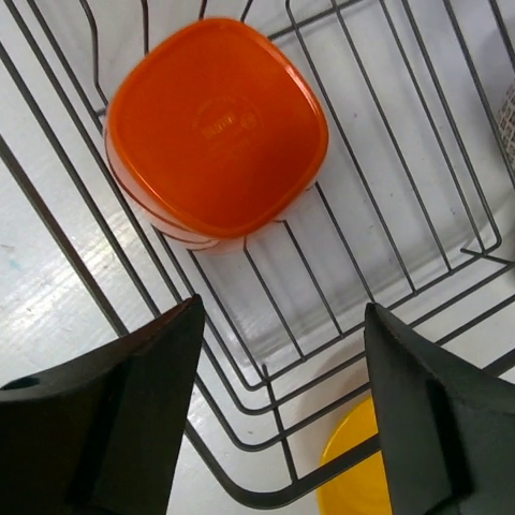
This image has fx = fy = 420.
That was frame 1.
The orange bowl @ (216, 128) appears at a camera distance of 18 centimeters.
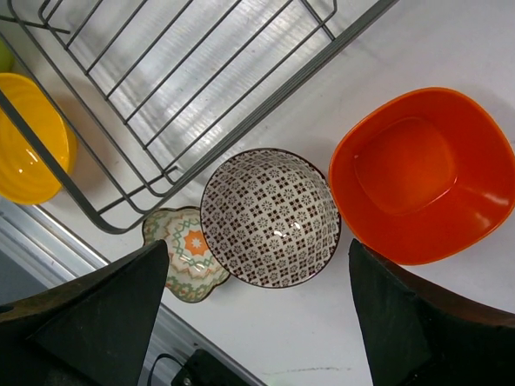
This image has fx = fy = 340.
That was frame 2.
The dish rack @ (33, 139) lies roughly 21 centimeters from the fingertips.
